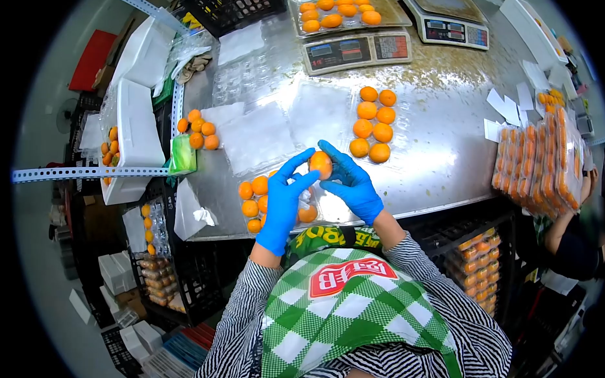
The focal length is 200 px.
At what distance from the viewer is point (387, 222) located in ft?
1.049

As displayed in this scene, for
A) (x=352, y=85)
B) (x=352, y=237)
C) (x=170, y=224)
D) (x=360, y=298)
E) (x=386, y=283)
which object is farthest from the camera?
(x=170, y=224)

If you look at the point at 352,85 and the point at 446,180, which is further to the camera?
the point at 352,85

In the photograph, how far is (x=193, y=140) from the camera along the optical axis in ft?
1.954

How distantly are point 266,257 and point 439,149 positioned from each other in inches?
20.56

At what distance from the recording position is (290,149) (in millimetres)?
534

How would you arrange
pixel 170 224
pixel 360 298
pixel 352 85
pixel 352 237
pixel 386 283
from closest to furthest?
pixel 360 298 < pixel 386 283 < pixel 352 237 < pixel 352 85 < pixel 170 224

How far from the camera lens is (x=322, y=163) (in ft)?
1.068

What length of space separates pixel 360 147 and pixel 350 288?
366mm

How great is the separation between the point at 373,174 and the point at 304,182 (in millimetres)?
272

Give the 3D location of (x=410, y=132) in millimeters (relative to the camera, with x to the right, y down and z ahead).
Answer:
(295, -157, 476)

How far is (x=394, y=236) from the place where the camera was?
1.047ft

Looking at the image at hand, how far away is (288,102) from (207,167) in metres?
0.354

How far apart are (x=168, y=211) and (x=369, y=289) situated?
2.374 feet

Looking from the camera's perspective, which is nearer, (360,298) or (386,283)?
(360,298)

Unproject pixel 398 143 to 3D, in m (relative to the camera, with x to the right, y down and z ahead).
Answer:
(0.259, -0.126, 0.486)

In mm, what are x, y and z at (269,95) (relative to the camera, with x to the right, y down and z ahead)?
(-108, -301, 583)

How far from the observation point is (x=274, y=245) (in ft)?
1.009

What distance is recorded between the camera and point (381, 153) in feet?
1.500

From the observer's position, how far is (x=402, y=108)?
0.479 meters

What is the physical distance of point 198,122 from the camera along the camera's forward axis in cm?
59.1

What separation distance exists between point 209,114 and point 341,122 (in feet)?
1.516

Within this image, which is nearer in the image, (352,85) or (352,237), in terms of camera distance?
(352,237)
